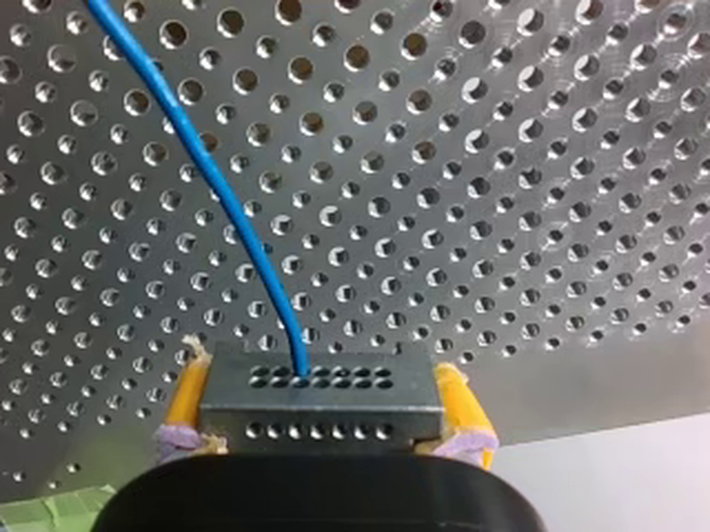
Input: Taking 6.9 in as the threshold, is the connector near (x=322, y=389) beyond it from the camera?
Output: no
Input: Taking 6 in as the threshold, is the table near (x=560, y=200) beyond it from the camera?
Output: yes
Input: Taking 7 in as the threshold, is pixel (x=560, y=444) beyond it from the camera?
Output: yes
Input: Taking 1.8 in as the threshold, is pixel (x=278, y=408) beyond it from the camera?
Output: yes
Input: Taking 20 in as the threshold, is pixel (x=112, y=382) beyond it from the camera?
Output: no
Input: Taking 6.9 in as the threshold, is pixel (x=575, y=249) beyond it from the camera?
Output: yes
